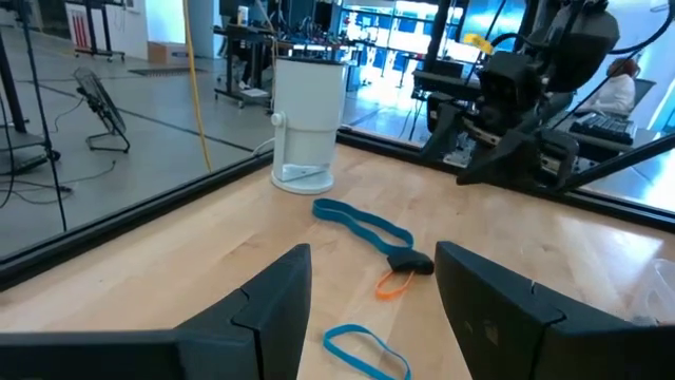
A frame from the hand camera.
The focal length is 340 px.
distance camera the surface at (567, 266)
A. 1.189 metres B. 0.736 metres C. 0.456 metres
C.
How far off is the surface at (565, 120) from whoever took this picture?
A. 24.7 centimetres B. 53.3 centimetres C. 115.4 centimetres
C.
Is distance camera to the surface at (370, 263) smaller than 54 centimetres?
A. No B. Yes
B.
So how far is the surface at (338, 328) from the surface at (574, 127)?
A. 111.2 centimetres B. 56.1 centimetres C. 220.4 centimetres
A.
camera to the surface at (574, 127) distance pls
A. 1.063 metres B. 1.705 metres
A.
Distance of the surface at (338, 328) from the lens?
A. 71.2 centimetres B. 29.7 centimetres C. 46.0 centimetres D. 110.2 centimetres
B.
